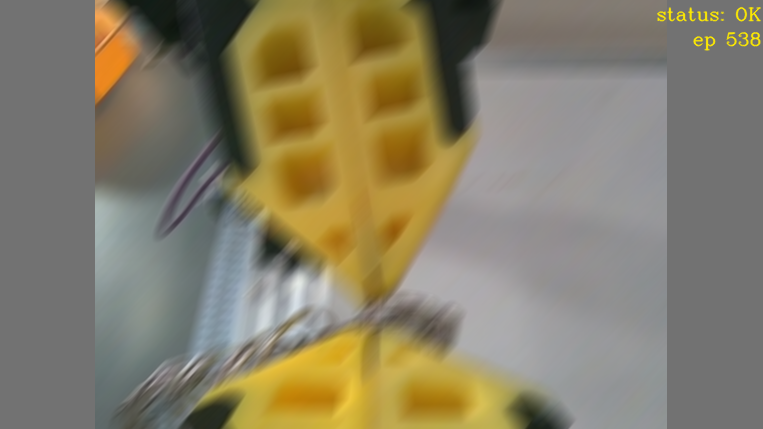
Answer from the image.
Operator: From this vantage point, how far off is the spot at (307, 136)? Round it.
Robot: 8 centimeters
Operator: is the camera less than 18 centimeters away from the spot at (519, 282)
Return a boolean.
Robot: false
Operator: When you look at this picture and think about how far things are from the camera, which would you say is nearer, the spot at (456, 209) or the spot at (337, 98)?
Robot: the spot at (337, 98)
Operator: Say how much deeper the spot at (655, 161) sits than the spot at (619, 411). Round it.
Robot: 14 centimeters
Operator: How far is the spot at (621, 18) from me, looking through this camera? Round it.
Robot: 66 centimeters
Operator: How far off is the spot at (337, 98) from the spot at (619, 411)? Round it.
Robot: 42 centimeters
